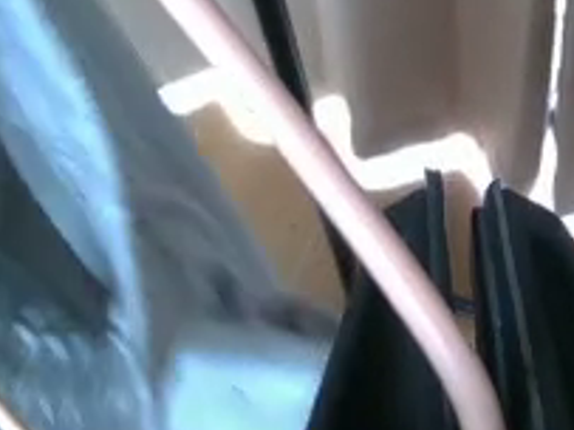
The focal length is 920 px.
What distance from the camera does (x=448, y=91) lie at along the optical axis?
101.7 cm

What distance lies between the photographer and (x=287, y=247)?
1209mm

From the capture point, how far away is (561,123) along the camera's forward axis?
101.1 cm

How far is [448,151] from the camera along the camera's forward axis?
3.723 feet

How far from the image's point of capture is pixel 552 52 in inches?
35.63
